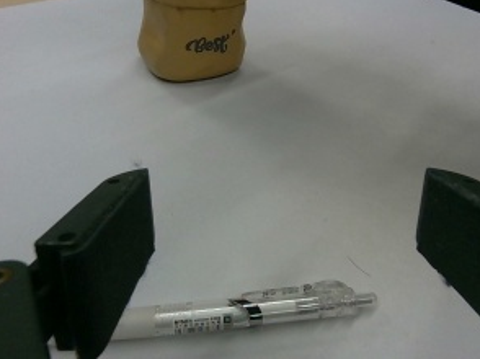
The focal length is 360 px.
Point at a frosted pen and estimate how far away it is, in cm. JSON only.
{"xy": [324, 299], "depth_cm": 15.5}
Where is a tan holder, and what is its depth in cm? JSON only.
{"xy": [191, 39], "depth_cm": 25.2}
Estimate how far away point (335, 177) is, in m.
0.223
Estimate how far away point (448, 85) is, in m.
0.326
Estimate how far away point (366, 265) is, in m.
0.180
